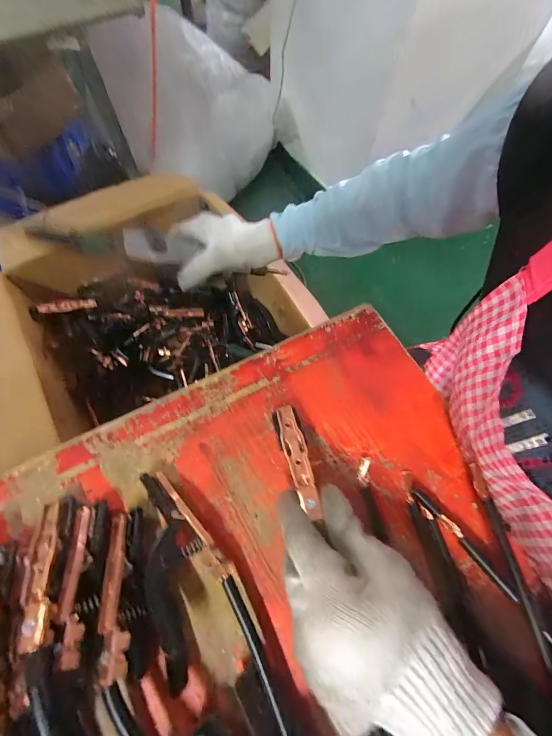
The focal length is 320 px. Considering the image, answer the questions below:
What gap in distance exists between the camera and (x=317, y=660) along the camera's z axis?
0.167m

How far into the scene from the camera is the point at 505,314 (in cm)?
21.4

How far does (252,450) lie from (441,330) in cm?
103.2

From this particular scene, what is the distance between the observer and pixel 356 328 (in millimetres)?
337

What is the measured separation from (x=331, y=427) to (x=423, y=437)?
86 millimetres

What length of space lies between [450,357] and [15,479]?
0.404 meters

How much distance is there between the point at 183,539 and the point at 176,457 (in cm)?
6.7

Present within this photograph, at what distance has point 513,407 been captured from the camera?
209 millimetres

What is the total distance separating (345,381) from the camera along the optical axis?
0.316 metres

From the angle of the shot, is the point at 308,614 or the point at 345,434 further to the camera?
the point at 345,434

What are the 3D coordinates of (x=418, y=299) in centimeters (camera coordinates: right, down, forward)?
(47.0, -22.6, 104.9)

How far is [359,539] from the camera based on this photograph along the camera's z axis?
201mm

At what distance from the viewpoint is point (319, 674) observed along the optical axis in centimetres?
16.9

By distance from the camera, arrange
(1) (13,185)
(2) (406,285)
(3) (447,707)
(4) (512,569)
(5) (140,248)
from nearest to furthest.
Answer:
(3) (447,707), (4) (512,569), (5) (140,248), (2) (406,285), (1) (13,185)

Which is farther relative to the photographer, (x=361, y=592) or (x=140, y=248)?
(x=140, y=248)

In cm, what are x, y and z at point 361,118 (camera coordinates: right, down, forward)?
(28.6, -83.8, 106.9)

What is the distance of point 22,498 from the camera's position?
268mm

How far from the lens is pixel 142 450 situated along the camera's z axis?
28.6 centimetres

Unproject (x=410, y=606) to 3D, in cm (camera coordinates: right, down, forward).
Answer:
(7.2, 12.7, 16.9)

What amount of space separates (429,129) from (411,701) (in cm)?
143.9

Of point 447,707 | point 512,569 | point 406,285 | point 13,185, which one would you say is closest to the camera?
point 447,707

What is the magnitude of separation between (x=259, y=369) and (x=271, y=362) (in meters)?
0.014

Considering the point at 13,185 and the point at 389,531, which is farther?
the point at 13,185
